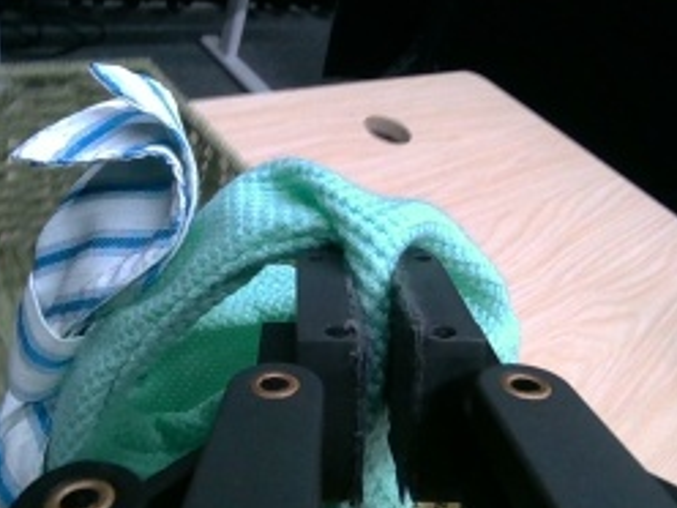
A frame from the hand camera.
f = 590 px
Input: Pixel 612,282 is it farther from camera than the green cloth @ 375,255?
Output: Yes
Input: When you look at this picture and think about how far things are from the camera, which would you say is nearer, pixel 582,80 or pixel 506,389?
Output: Pixel 506,389
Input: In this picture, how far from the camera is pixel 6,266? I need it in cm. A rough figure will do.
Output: 33 cm
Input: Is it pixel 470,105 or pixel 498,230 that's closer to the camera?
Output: Pixel 498,230
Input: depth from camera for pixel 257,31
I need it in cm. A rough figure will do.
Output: 224 cm
